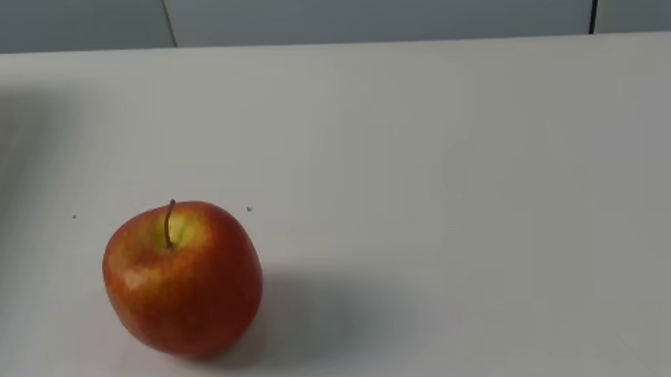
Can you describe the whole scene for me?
A single red apple with a short stem rests on a plain white surface, casting a soft shadow to its right. A couple of tiny dark specks are visible on the surface near it, and greyish panels with dark seams run along the top edge. The rest of the surface is empty.

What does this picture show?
It shows a lone red apple on an otherwise bare white surface, with grey panels behind it.

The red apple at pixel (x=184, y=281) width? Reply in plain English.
Best guess: 0.077 m.

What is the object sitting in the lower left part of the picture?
It is a red apple with a yellowish patch around its stem.

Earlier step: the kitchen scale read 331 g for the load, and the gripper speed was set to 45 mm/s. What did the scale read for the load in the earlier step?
331 g

